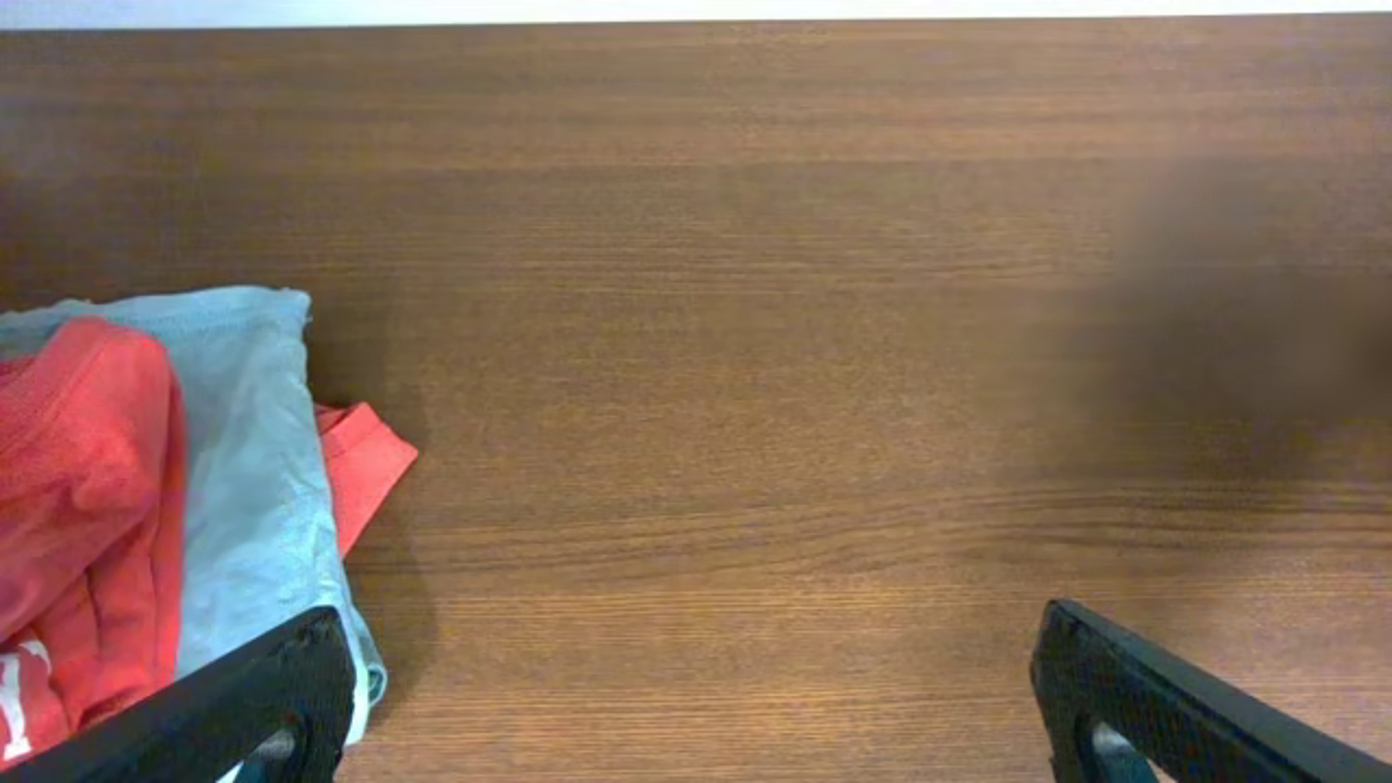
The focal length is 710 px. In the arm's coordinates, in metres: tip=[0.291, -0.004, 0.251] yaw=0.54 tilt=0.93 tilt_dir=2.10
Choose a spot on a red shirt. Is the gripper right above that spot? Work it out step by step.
Red shirt: pixel (77, 523)
Going straight down, the gripper lands at: (688, 720)
Error right in the picture ≈ -0.238 m
Error up in the picture ≈ 0.064 m
Picture right, in the arm's axes = (cos(yaw), sin(yaw)) = (cos(0.54), sin(0.54)) = (0.858, 0.514)
Picture up, in the arm's axes = (-sin(yaw), cos(yaw)) = (-0.514, 0.858)
Move = error right × picture right + error up × picture up = -0.238 × (0.858, 0.514) + 0.064 × (-0.514, 0.858) = (-0.237, -0.067) m
Goal = tip + move = (0.291, -0.004) + (-0.237, -0.067) = (0.054, -0.071) m
Distance to move = √((-0.237)² + (-0.067)²) = 0.246 m
Lined up (within 0.02 m)? 0.246 ≥ 0.02, so no
